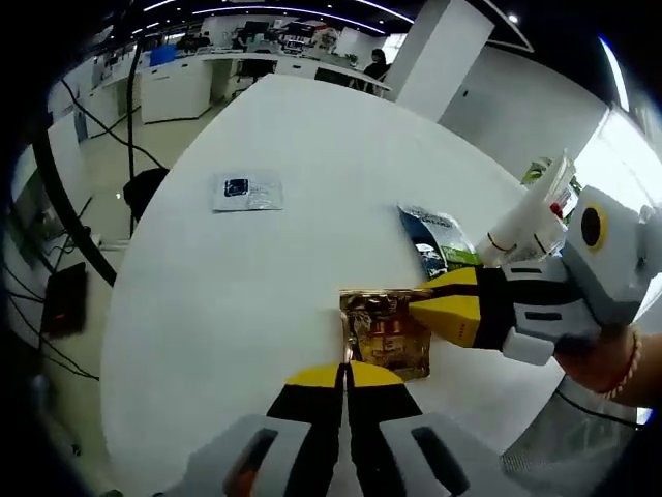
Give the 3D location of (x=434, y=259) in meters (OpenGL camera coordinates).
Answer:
(0.093, 0.003, -0.202)

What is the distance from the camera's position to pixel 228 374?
0.100m

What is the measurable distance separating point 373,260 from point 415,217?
0.089m

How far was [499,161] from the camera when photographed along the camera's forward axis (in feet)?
6.416

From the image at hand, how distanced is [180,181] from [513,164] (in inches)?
115.49

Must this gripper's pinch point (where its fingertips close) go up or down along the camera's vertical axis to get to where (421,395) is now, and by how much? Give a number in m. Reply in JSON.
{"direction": "down", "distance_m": 0.044}

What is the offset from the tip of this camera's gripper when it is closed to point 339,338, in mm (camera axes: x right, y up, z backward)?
(2, 1, -12)

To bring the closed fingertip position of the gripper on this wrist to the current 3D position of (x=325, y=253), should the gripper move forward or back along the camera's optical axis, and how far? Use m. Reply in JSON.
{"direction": "forward", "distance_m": 0.047}

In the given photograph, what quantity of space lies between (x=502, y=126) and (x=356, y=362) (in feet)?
10.351

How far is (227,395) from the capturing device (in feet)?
0.306

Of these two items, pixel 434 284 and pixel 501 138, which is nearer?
pixel 434 284

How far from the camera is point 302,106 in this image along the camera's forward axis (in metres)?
0.380

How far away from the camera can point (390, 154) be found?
0.340m

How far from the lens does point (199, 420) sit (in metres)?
0.077

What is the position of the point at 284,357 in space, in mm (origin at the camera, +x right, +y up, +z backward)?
(-33, -57, -118)

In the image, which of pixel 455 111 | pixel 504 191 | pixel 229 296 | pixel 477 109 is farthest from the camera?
pixel 455 111

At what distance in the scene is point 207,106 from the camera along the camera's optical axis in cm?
168.3

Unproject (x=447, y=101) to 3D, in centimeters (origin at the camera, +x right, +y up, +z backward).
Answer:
(132.6, 198.9, -193.7)

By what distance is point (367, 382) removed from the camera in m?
0.082

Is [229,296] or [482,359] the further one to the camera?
[482,359]

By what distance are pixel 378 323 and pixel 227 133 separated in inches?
11.96

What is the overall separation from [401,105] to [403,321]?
8.983 ft

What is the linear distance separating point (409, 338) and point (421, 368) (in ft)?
0.083

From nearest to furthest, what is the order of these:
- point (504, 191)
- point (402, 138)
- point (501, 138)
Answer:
1. point (402, 138)
2. point (504, 191)
3. point (501, 138)

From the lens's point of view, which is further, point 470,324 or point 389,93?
point 389,93

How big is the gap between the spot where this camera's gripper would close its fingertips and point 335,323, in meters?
0.020

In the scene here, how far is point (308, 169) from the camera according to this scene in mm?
232
